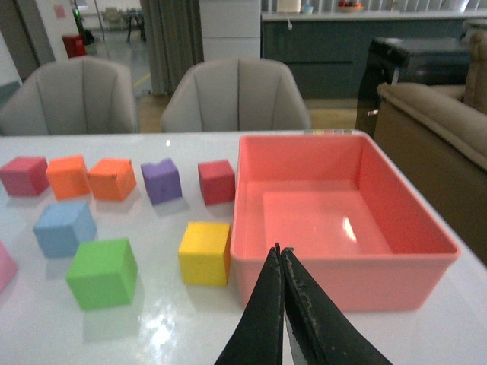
Input: If the blue block at (65, 224) stays put and the purple cube at (161, 176) is nudged sideways toward it, is the purple cube at (161, 176) nudged right or left?
Output: Left
Input: Tapping the pink bin at (327, 197) on its left edge sends it which way, away from the centre or toward the centre of the image?
Output: Away from the centre
Input: Was the camera aimed too far left to have the blue block at (65, 224) centred?
Output: No
Input: Suppose the image is cut down the middle and the two halves trade places. Would the green cube at (102, 274) then sit in the right-hand half?
Output: Yes
